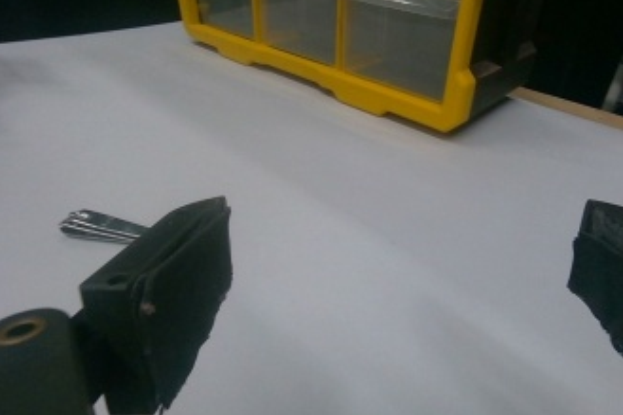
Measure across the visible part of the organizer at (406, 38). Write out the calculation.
Physical span: about 34.4 cm
Edge pixels: (218, 51), (533, 51)
Span in pixels = 533 - 218 = 315 px
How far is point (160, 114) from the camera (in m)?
0.351
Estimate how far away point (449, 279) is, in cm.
21.1
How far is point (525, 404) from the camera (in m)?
0.158
